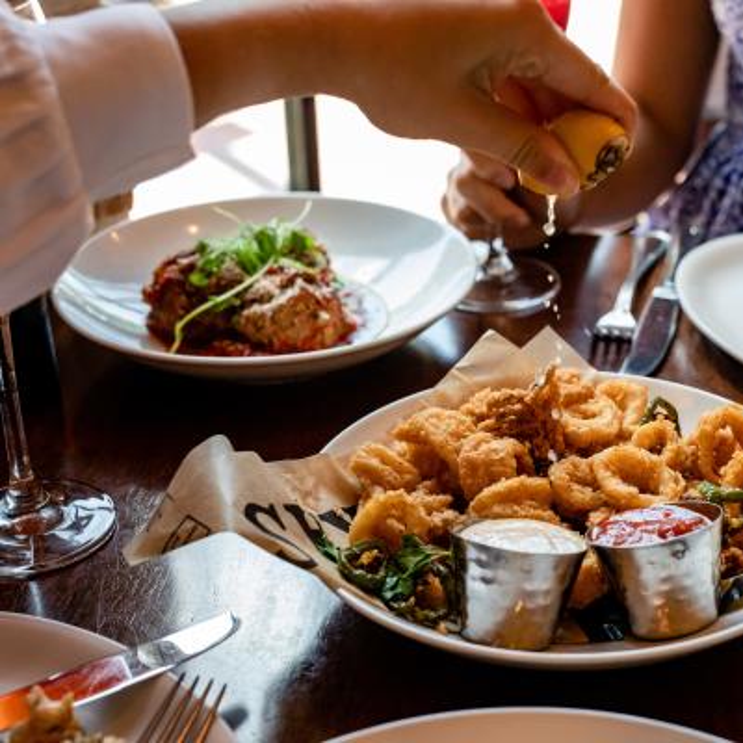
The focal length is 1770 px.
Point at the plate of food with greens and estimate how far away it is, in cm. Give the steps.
Position in the image: (264, 286)
Edges: (52, 298), (472, 272)
Size in pixels = sqrt((472 - 52)^2 + (298 - 272)^2) = 421 px
True size ≈ 26.7 cm
Distance = focal length * true size / size in pixels = 1770 * 26.7 / 421 = 112.3 cm
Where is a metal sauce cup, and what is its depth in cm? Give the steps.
Position in the image: (669, 578)
Edges: (628, 619), (721, 524)
Size in pixels = sqrt((721 - 628)^2 + (619 - 524)^2) = 133 px
True size ≈ 6.0 cm
Distance = focal length * true size / size in pixels = 1770 * 6.0 / 133 = 79.8 cm
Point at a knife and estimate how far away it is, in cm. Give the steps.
Position in the image: (658, 314)
Edges: (639, 376), (686, 231)
Size in pixels = sqrt((686 - 639)^2 + (376 - 231)^2) = 152 px
True size ≈ 9.7 cm
Distance = focal length * true size / size in pixels = 1770 * 9.7 / 152 = 113.0 cm
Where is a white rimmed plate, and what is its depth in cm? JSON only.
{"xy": [591, 651], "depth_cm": 80.3}
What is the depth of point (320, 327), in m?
1.082
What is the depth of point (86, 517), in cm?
90.0
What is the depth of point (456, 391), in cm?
98.2
